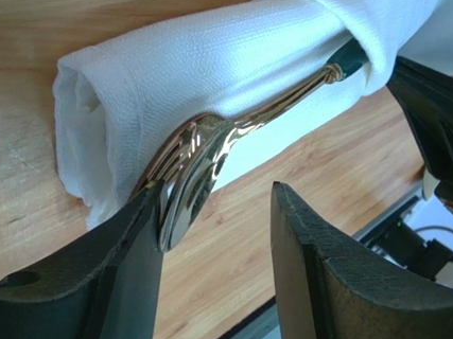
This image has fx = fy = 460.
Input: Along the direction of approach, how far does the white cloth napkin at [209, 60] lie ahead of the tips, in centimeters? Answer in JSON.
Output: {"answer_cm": 2.1}
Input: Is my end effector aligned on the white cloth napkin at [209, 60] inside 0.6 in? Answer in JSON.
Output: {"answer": false}
